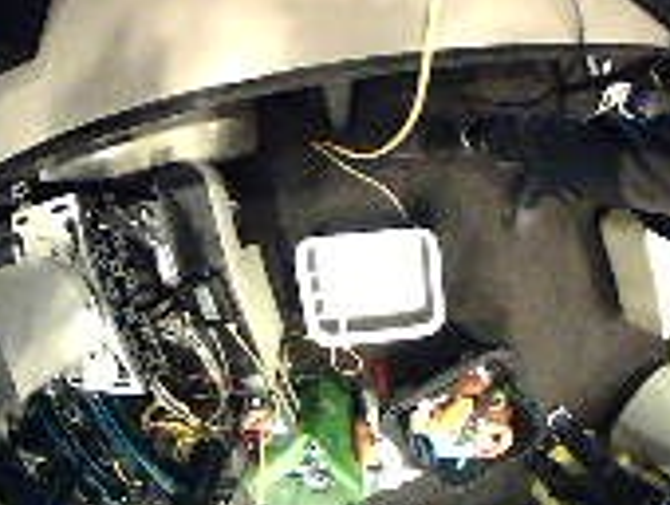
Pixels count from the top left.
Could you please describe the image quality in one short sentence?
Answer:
The image is blurry and low in resolution, with strong contrast and overexposed bright areas.
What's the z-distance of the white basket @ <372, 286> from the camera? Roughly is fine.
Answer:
921 mm
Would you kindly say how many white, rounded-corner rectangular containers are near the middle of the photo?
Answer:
Just one
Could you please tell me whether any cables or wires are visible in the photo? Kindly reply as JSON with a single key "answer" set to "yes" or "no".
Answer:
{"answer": "yes"}
